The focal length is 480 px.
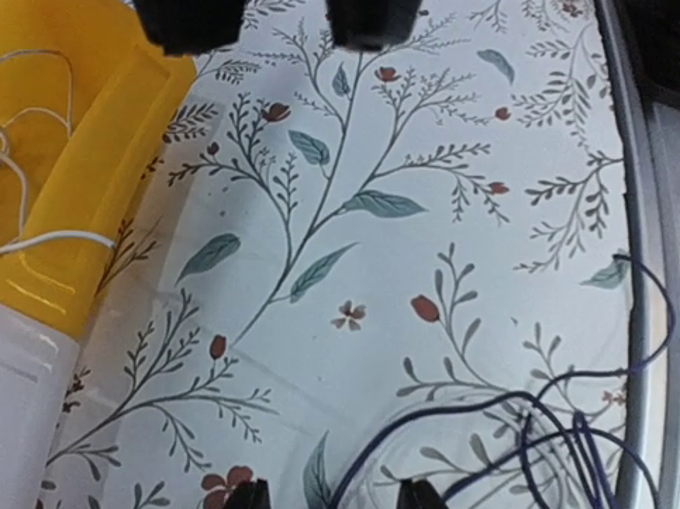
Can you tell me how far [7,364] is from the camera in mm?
106

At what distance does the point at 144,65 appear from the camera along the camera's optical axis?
0.532 feet

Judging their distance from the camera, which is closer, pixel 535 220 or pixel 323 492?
pixel 323 492

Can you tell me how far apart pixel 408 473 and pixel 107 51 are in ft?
0.619

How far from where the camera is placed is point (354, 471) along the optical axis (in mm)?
134

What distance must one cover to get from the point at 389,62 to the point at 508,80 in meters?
0.059

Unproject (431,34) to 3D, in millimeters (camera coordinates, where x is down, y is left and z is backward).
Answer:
(-116, -48, -232)

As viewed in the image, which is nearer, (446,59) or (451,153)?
(451,153)

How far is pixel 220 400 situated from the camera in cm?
14.5

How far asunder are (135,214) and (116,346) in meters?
0.055

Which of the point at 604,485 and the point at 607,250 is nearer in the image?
the point at 604,485

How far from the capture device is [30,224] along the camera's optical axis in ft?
0.399

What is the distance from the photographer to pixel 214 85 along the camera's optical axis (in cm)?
21.4

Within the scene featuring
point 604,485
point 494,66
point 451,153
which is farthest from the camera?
point 494,66

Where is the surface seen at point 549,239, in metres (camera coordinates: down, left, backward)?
(-0.006, -0.080, -0.171)

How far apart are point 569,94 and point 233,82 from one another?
16.5cm

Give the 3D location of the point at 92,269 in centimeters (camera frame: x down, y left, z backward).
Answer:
(0.4, 7.5, -13.2)

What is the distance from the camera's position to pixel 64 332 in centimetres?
12.2

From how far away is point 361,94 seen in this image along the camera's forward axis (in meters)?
0.209

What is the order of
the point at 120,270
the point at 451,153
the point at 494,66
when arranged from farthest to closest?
the point at 494,66, the point at 451,153, the point at 120,270

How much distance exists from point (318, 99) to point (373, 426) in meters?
0.141

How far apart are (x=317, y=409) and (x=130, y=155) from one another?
0.105 metres

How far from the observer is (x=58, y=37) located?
0.159m
